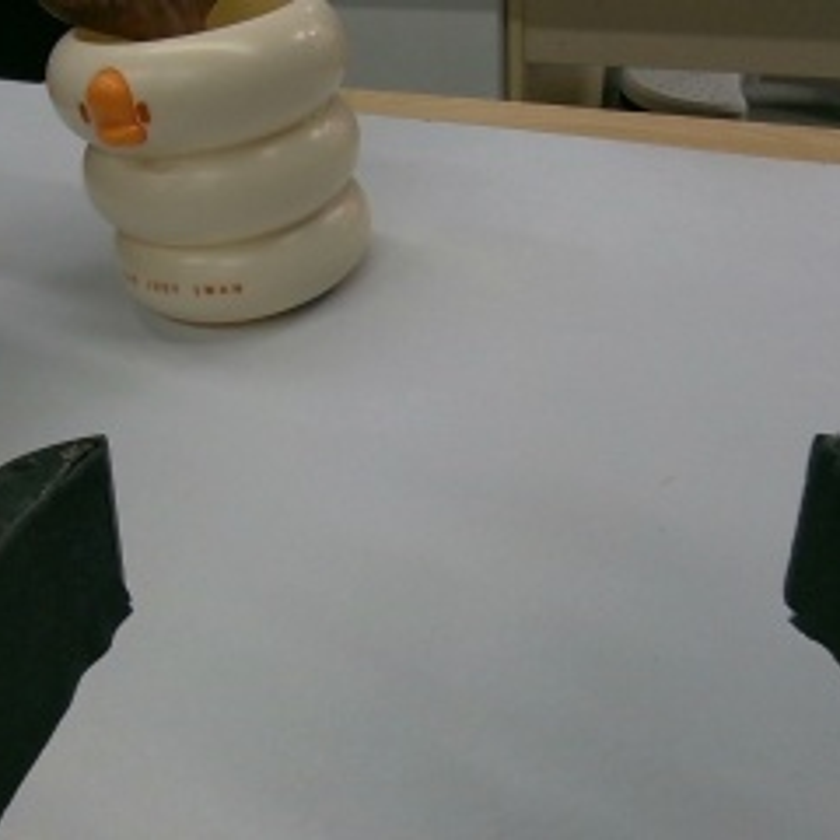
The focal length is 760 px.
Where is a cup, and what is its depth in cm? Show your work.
Pixel: (222, 194)
Endpoints: (90, 190), (357, 135)
Size in the image = sqrt((357 - 90)**2 + (190 - 135)**2) = 273 px
True size ~ 9.5 cm
Depth = focal length * true size / size in the image = 760 * 9.5 / 273 = 26.4 cm
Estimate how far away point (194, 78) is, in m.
0.225
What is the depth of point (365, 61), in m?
1.544
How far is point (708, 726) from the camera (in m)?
0.155
